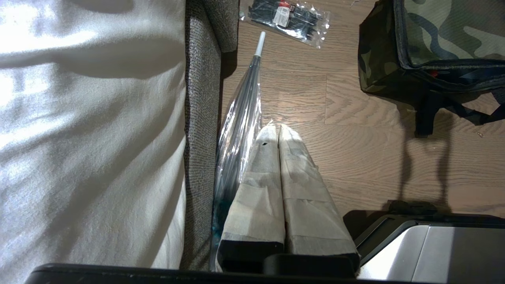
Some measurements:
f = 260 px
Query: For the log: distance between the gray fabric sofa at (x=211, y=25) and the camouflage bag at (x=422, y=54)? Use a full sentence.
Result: The gray fabric sofa at (x=211, y=25) and the camouflage bag at (x=422, y=54) are 0.393 m apart.
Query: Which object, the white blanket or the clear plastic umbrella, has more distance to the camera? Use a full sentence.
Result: Comparing how far the white blanket and the clear plastic umbrella are from the camera, the farther is the clear plastic umbrella.
